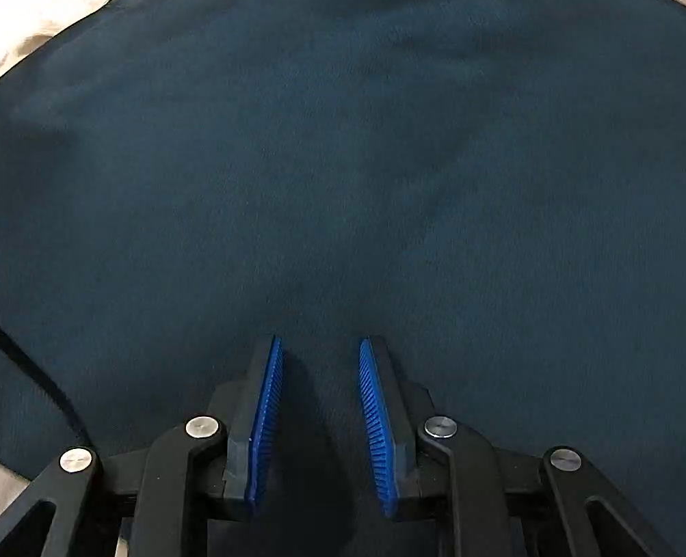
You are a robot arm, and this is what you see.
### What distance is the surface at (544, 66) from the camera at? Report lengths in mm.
166

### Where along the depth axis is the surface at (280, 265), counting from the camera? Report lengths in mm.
151

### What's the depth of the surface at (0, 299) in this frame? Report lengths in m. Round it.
0.16

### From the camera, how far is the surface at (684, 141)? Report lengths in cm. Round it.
14

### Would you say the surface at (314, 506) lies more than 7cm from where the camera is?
yep

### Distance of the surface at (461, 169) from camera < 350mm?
yep

